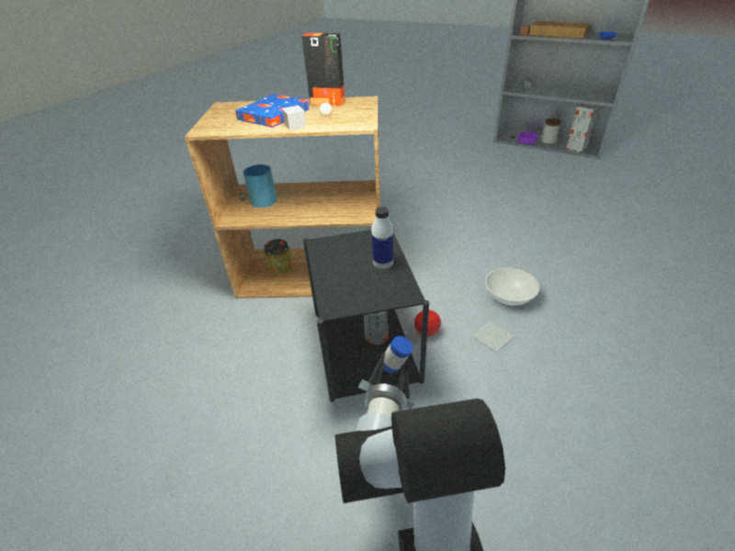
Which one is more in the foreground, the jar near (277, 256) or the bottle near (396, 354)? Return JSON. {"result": "bottle"}
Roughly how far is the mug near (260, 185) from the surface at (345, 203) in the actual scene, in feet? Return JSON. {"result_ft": 0.8}
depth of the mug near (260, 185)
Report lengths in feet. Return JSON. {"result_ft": 4.2}
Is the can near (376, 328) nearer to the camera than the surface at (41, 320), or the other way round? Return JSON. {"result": "can near (376, 328)"}
